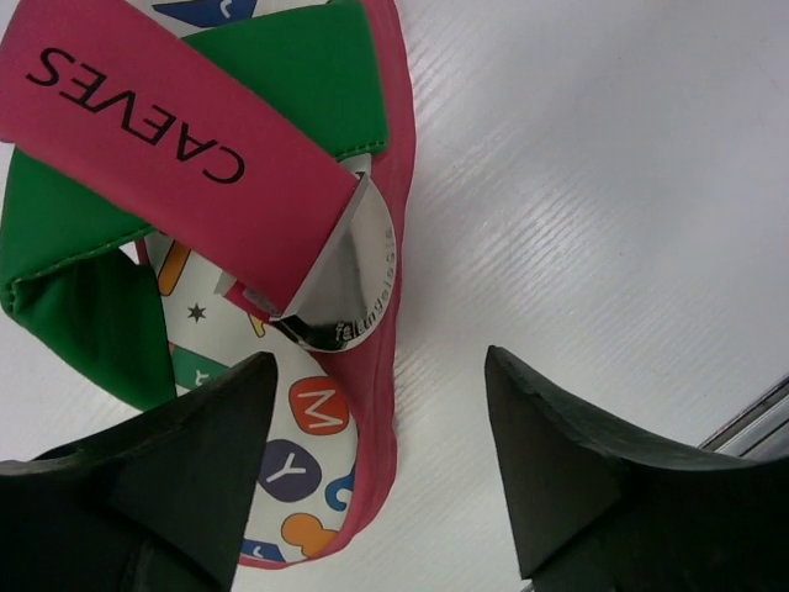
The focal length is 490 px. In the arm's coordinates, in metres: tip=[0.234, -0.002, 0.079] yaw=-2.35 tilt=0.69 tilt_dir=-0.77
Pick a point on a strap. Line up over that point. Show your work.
Strap: at (107, 99)
Where the gripper would land: (382, 342)
Offset right in the image ≈ -0.057 m
Offset up in the image ≈ 0.070 m
Image right, in the arm's axes = (cos(yaw), sin(yaw)) = (cos(-2.35), sin(-2.35)) = (-0.703, -0.711)
Image up, in the arm's axes = (-sin(yaw), cos(yaw)) = (0.711, -0.703)
Move = offset right × image right + offset up × image up = -0.057 × (-0.703, -0.711) + 0.070 × (0.711, -0.703) = (0.090, -0.009) m
New position = tip + move = (0.234, -0.002) + (0.090, -0.009) = (0.324, -0.011) m
Distance to move = √(0.090² + (-0.009)²) = 0.090 m
Already lined up (within 0.02 m)? 0.090 ≥ 0.02, so no
